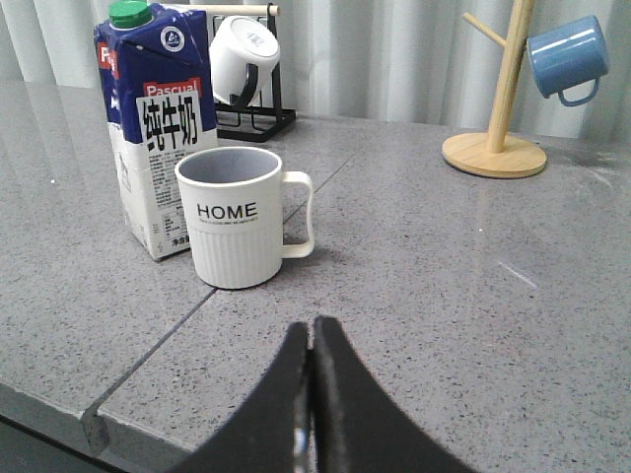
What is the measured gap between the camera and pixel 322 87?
0.81m

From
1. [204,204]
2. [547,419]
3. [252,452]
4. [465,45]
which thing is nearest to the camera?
[252,452]

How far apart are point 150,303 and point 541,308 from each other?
301 millimetres

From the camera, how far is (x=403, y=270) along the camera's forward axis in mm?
416

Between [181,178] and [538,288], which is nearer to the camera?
[181,178]

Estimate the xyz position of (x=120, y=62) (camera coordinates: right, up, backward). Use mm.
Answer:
(-137, 117, -351)

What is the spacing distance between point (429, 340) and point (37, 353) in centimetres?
27.2

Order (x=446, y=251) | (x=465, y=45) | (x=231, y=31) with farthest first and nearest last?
(x=465, y=45), (x=231, y=31), (x=446, y=251)

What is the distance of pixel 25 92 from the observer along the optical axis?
3.312ft

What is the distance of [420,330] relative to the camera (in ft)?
1.15

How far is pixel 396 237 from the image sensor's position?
464mm

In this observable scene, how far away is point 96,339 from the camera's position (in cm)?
35.0

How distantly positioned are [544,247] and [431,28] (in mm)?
422

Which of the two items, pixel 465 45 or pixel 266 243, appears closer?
pixel 266 243

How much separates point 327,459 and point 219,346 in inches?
10.97

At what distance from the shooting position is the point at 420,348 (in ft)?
1.09

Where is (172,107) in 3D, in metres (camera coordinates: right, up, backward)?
(-0.110, 0.092, -0.383)

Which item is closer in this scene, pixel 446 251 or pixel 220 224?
pixel 220 224

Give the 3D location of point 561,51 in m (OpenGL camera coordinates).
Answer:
(0.263, 0.184, -0.518)

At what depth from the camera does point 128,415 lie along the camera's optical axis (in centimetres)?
29.1

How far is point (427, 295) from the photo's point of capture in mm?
385

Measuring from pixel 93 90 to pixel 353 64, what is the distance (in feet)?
1.84

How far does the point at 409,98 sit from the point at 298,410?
2.470ft
